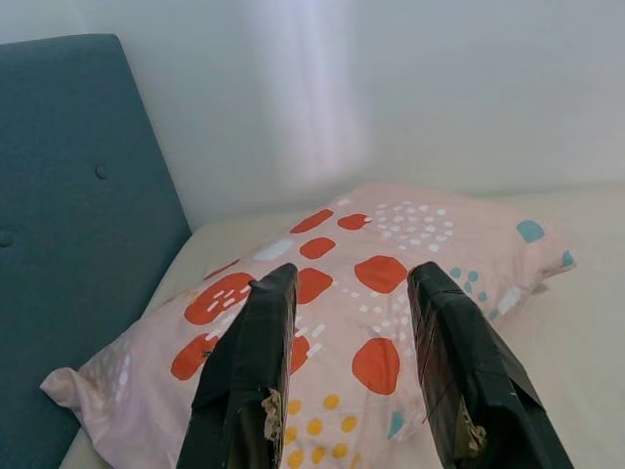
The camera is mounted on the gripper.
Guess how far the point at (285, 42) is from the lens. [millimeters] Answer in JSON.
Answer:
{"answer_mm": 765}
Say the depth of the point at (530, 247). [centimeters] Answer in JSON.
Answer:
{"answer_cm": 53.3}
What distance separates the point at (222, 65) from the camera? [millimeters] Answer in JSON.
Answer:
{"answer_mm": 792}
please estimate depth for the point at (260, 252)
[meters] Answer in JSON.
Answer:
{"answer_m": 0.556}
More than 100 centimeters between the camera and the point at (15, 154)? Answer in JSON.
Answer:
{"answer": false}
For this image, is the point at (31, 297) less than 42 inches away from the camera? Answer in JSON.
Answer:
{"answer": true}
